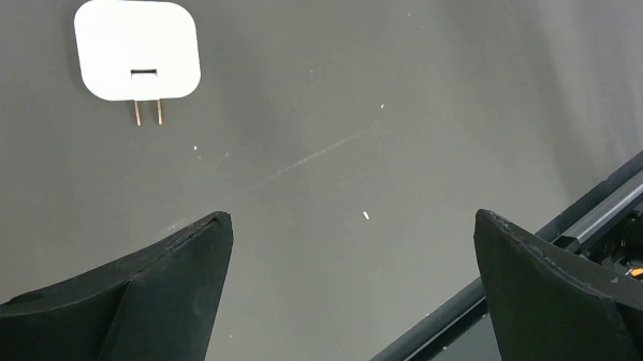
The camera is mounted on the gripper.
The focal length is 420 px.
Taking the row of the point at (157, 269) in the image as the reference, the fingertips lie above it.
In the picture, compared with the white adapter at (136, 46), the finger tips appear lower.
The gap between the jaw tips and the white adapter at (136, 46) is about 18.3 cm.
